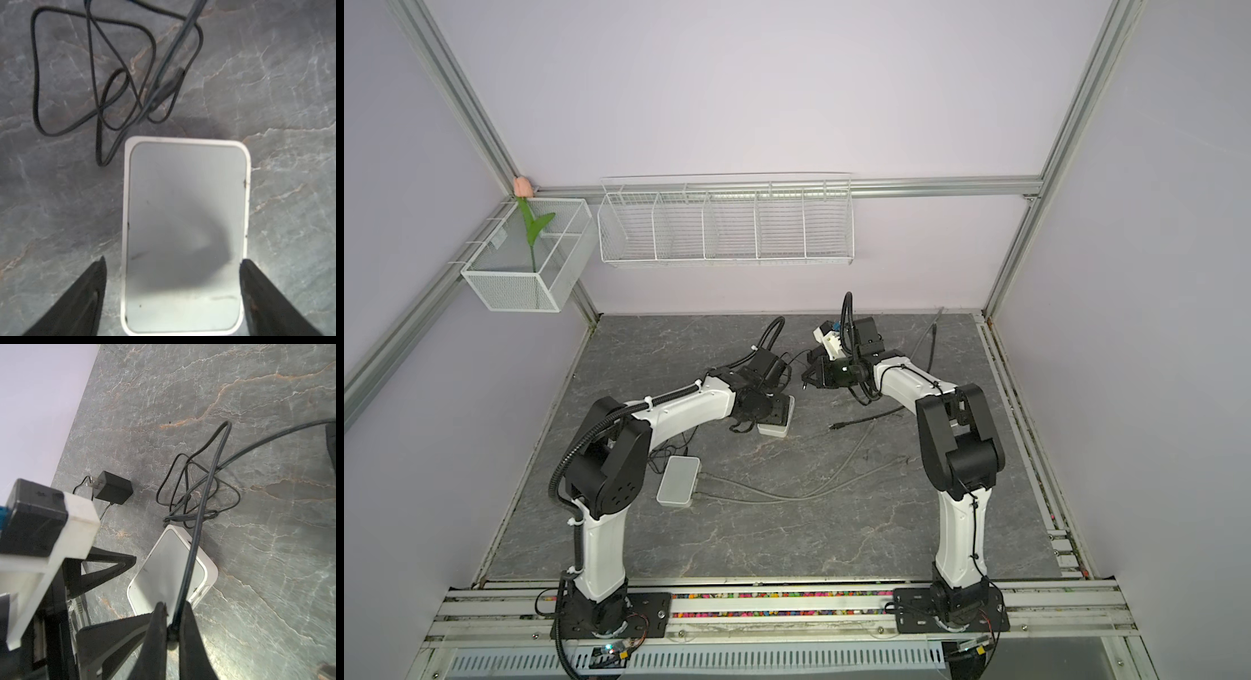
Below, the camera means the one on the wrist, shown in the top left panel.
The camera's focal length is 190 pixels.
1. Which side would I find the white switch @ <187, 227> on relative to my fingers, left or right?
Right
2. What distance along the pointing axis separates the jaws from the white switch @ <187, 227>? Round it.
About 0.02 metres
